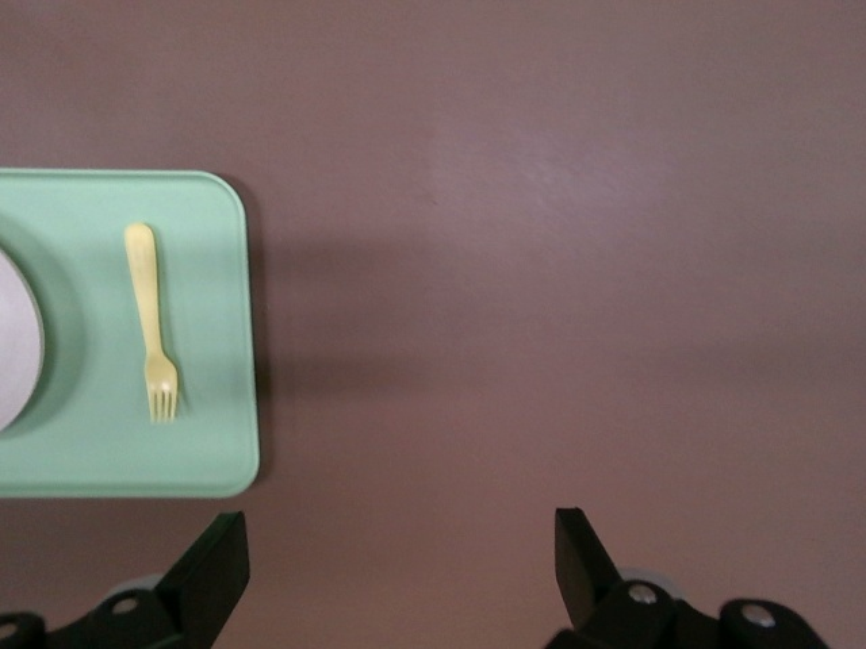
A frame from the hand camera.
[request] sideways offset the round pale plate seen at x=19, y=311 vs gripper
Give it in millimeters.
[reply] Left: 318 millimeters
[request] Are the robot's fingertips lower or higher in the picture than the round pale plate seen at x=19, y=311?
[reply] Lower
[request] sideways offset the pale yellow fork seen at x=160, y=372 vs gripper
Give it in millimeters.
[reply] Left: 212 millimeters
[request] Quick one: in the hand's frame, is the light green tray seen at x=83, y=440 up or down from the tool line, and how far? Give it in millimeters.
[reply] Down: 67 millimeters
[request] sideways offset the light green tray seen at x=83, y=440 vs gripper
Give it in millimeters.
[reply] Left: 284 millimeters
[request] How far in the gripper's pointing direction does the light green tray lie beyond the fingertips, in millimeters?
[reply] About 269 millimeters
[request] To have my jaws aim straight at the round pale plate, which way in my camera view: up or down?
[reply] Up
